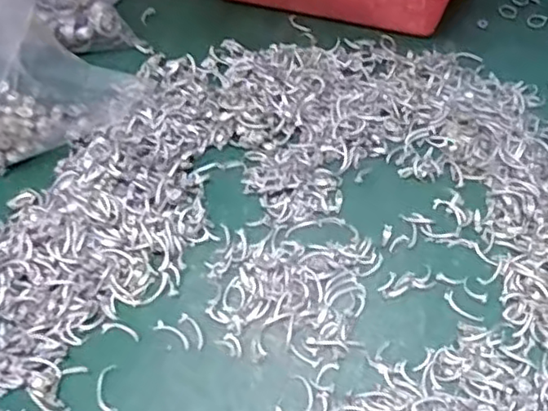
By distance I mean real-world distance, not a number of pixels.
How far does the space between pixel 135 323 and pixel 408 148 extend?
265 mm

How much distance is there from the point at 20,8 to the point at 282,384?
0.318 meters

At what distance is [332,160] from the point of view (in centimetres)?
56.4

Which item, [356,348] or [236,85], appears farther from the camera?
[236,85]

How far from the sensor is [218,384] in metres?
0.455

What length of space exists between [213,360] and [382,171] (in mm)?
210

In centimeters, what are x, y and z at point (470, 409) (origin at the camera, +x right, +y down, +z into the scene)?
(12.7, 13.1, 41.5)

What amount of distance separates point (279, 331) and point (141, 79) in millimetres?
301

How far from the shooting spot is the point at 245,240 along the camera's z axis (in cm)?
52.0

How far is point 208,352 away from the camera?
46.9cm

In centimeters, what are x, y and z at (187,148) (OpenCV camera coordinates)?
(-7.2, -5.0, 57.8)

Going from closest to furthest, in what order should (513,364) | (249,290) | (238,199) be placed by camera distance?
1. (513,364)
2. (249,290)
3. (238,199)

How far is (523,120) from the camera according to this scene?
567mm

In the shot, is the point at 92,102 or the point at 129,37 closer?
the point at 92,102

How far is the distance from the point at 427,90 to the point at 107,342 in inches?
13.84

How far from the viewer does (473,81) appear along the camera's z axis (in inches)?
23.87

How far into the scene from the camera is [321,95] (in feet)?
1.963

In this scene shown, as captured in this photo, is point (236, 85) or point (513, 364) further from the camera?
point (236, 85)

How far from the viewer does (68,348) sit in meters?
0.478

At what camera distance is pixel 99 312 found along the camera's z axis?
1.614 feet

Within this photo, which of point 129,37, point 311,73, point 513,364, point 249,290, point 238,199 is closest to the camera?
point 513,364

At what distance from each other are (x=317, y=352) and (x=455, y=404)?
0.322 feet

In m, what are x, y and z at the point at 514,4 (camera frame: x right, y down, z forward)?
(0.263, -0.220, 0.681)
